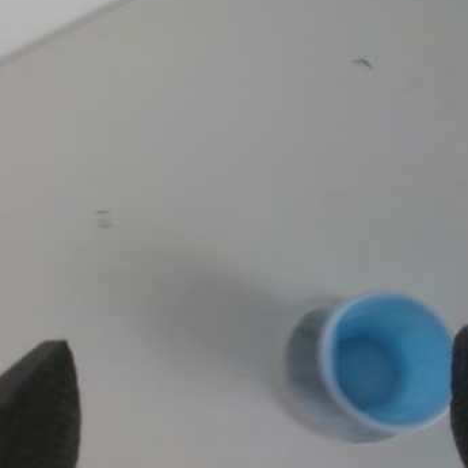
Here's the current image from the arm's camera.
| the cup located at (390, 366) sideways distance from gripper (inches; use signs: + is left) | -3.3 |
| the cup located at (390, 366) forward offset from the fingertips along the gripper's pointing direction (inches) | 8.7 |
